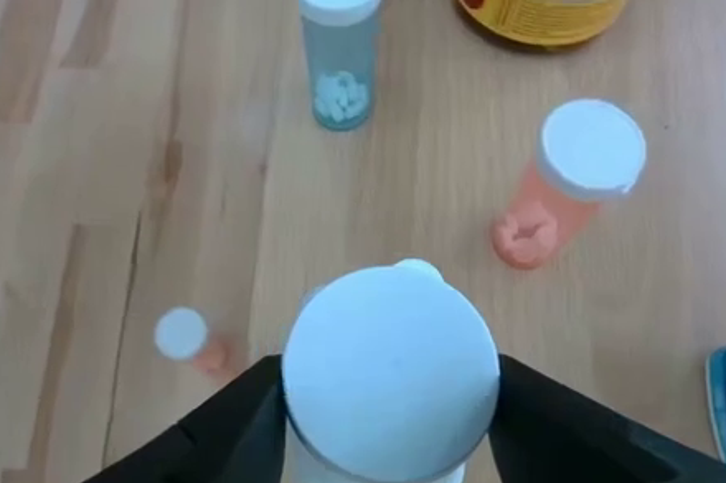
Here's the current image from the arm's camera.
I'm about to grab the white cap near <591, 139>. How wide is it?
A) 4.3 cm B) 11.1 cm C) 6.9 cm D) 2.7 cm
D
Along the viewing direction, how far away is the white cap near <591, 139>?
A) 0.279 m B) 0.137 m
B
